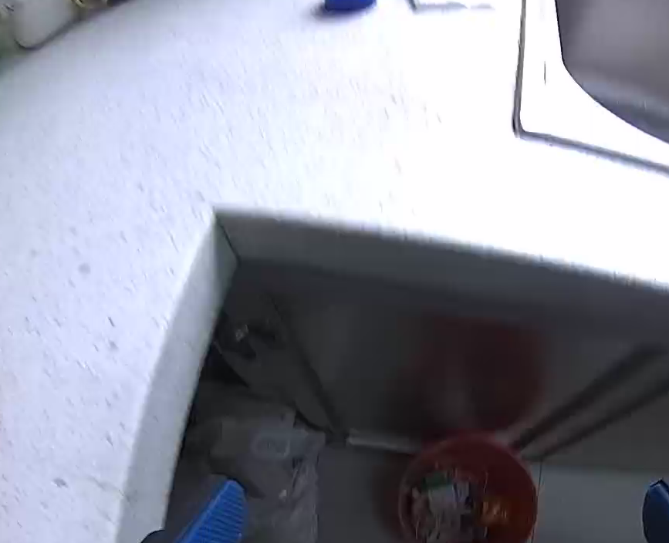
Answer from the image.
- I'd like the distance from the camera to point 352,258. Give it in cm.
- approximately 25.7 cm
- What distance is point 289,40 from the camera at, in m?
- approximately 0.333 m
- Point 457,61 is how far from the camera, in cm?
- approximately 30.1 cm
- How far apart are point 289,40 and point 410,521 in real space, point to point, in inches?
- approximately 30.5 in
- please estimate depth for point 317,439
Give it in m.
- approximately 0.775 m
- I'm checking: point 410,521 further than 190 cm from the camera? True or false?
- false
